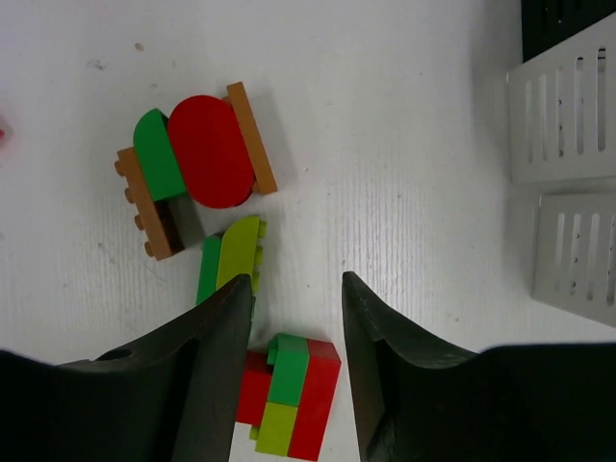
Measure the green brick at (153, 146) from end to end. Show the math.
True size ≈ 4.7 cm
Endpoints: (145, 114), (168, 198)
Size in the image = sqrt((168 - 145)^2 + (198 - 114)^2) = 87 px
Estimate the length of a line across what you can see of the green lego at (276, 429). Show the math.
True size ≈ 1.8 cm
Endpoints: (261, 426), (291, 433)
Size in the image = sqrt((291 - 261)^2 + (433 - 426)^2) = 31 px
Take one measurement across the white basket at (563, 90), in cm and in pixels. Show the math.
True size ≈ 7.4 cm
Endpoints: (562, 42), (562, 179)
Size in the image = 179 - 42 = 137 px
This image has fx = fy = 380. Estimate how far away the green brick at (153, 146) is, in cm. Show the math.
Depth = focal length * true size / size in the image = 380 * 4.7 / 87 = 20.5 cm
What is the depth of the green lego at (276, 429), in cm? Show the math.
Depth = focal length * true size / size in the image = 380 * 1.8 / 31 = 22.1 cm
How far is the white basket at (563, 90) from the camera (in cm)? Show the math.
Depth = focal length * true size / size in the image = 380 * 7.4 / 137 = 20.5 cm
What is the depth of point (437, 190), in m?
0.26
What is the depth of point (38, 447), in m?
0.04
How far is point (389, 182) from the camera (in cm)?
25.2
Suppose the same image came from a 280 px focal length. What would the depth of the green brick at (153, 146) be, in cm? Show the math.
Depth = focal length * true size / size in the image = 280 * 4.7 / 87 = 15.1 cm
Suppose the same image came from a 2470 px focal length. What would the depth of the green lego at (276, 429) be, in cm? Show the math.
Depth = focal length * true size / size in the image = 2470 * 1.8 / 31 = 143.4 cm
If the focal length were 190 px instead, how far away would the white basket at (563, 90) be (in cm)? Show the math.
Depth = focal length * true size / size in the image = 190 * 7.4 / 137 = 10.3 cm
